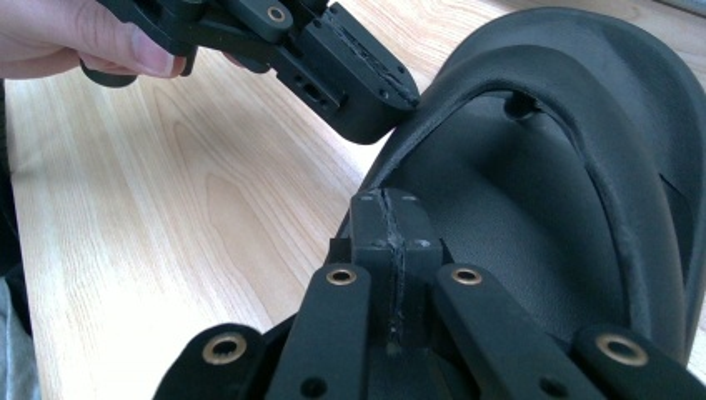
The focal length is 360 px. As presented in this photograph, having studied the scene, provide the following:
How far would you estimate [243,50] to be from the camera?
0.338ft

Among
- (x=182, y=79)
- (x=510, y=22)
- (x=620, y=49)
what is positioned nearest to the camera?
(x=620, y=49)

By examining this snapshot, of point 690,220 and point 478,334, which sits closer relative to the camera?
point 478,334

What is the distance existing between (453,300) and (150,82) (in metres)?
0.292

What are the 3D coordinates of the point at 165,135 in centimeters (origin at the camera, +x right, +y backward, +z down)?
(-12.5, -24.1, -4.3)

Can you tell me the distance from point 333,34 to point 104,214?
0.199 meters

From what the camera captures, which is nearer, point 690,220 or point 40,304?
point 690,220

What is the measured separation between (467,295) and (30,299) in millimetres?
257

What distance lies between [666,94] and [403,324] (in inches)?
5.09

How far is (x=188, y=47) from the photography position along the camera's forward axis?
100 millimetres

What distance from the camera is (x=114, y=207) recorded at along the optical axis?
0.737 feet

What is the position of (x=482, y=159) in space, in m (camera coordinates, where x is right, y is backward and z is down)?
(0.052, -0.144, -0.016)

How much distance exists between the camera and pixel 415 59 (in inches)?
8.22

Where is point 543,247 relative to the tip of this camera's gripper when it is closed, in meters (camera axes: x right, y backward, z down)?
(0.053, -0.005, 0.009)

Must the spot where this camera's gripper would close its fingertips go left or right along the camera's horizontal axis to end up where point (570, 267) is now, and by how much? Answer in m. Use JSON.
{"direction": "right", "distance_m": 0.058}

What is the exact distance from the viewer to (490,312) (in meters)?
0.060

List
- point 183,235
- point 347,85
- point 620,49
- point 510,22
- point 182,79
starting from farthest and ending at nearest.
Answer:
point 182,79 > point 183,235 > point 510,22 > point 620,49 > point 347,85

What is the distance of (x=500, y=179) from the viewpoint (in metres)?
0.138

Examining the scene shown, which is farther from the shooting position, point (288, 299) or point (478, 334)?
point (288, 299)

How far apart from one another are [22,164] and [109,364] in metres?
0.198

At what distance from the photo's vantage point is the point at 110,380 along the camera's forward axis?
0.564 ft

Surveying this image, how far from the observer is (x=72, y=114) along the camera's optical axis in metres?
0.286

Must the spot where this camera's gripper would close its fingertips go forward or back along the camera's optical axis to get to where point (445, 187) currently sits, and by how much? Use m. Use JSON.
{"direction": "forward", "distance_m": 0.027}

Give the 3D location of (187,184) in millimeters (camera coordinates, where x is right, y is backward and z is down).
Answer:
(-98, -216, -9)

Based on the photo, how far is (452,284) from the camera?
0.224ft

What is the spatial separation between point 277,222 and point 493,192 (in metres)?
0.105

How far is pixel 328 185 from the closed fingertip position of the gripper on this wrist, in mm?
78
